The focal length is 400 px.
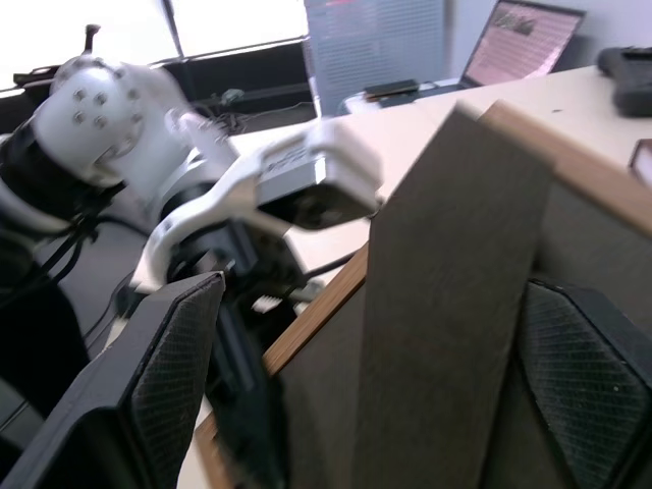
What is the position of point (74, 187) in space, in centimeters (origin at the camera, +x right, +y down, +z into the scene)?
(-14.2, -3.3, 22.9)

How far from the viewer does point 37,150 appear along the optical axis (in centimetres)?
21.2

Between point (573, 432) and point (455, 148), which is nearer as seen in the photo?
point (573, 432)

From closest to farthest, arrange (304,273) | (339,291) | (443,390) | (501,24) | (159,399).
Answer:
(159,399) → (443,390) → (339,291) → (304,273) → (501,24)

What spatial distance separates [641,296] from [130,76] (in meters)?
0.22

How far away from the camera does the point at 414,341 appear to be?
0.334 ft

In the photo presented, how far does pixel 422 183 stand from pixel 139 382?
0.259ft

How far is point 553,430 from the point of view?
0.08 metres

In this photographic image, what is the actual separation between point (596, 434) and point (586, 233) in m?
0.05

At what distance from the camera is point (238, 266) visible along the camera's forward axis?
0.512 feet

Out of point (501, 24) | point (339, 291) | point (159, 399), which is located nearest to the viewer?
point (159, 399)

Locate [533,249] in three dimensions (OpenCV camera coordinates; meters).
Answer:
(0.051, 0.001, 0.097)

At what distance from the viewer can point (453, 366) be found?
3.73 inches

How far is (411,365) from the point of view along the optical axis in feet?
0.33

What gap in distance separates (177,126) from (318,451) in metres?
0.17

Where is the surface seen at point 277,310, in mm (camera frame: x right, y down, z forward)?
(-19, 28, 173)

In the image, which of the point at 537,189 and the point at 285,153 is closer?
the point at 537,189

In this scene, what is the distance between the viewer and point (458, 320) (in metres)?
0.10

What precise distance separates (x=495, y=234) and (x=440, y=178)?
20 mm

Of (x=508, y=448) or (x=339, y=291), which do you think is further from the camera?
(x=339, y=291)

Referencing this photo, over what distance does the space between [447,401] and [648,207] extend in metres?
0.07

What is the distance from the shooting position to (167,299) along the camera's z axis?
80mm

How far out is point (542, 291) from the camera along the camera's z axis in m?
0.09
